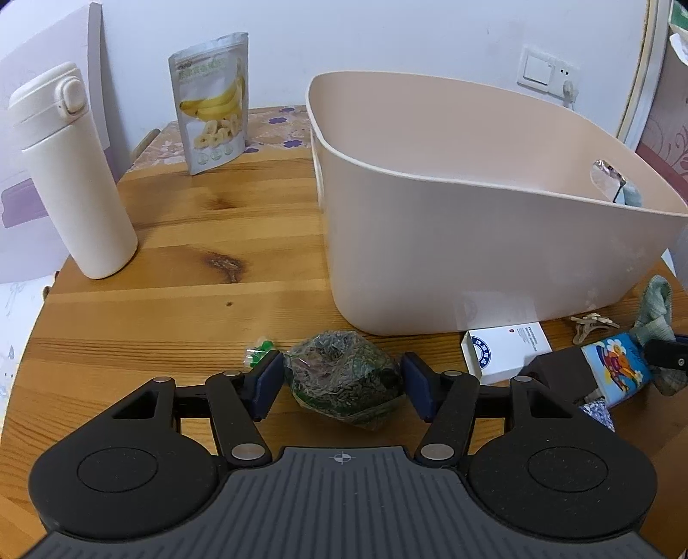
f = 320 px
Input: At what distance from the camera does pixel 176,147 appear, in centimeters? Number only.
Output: 39.3
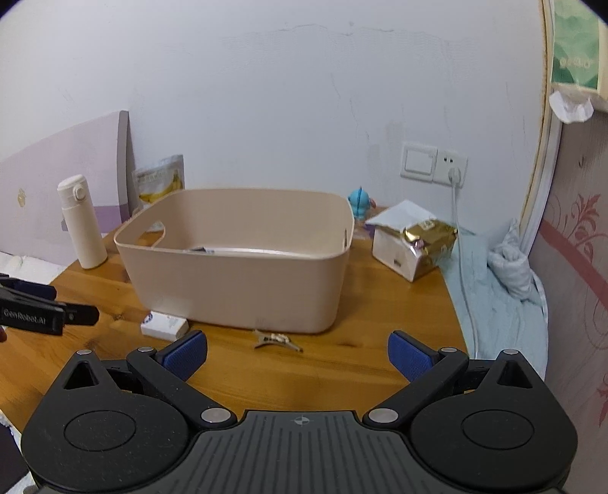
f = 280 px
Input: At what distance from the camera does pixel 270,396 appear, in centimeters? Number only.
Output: 26.6
